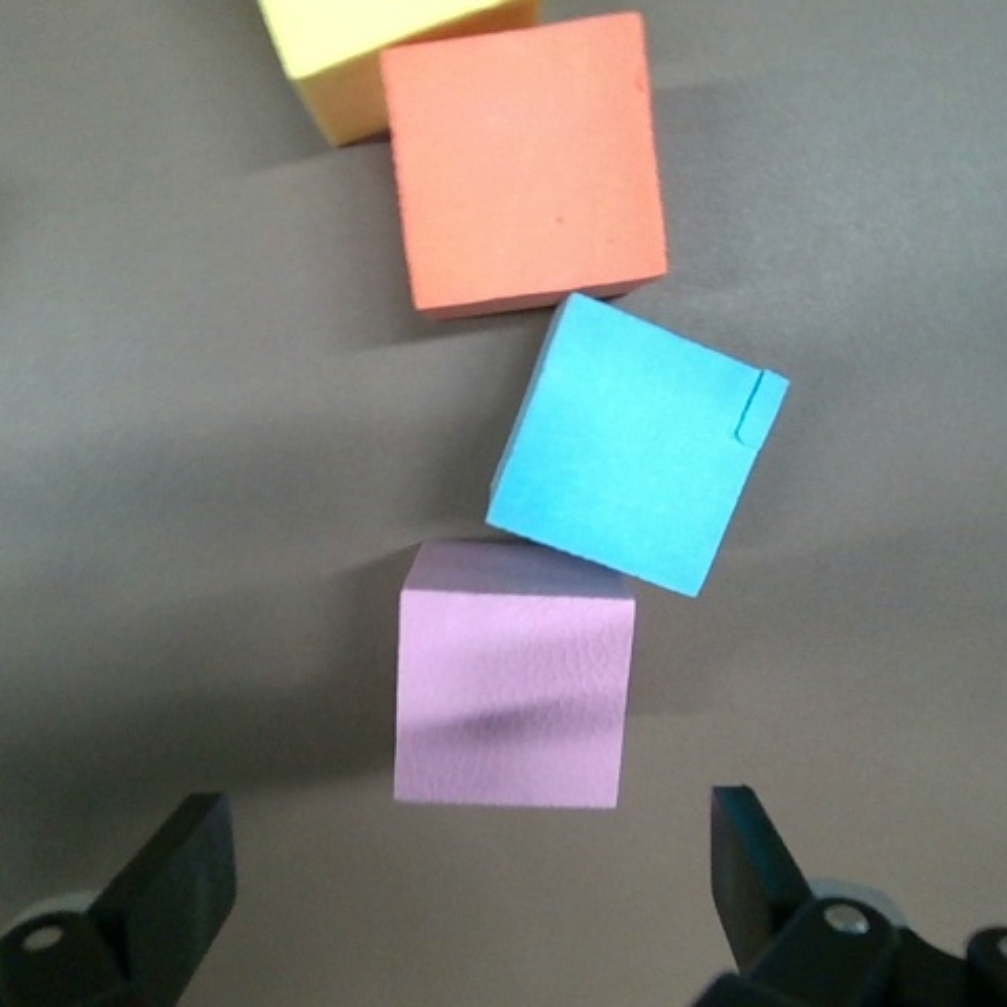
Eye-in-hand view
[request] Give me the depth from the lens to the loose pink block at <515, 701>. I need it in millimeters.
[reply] The depth is 212 millimeters.
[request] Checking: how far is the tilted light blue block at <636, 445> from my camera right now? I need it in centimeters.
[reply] 20.4 centimeters, roughly.
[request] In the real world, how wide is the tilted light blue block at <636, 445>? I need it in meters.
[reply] Best guess: 0.060 meters.
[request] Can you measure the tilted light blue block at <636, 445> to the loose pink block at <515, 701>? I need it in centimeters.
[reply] About 7.3 centimeters, straight-line.
